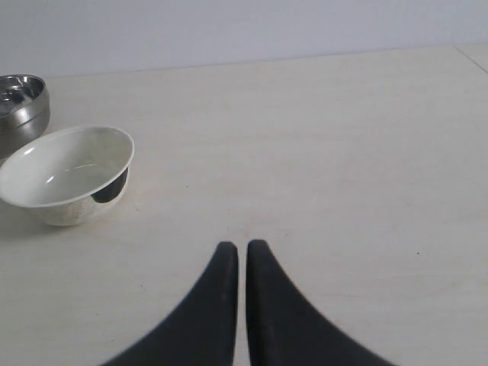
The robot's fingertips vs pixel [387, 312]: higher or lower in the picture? Higher.
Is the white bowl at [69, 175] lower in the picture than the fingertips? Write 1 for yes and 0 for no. 0.
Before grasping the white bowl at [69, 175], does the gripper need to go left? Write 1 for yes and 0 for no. 1
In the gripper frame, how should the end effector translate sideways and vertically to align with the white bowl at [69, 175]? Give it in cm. 18.6 cm to the left; 8.0 cm down.
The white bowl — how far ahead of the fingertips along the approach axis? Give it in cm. 28.4 cm.
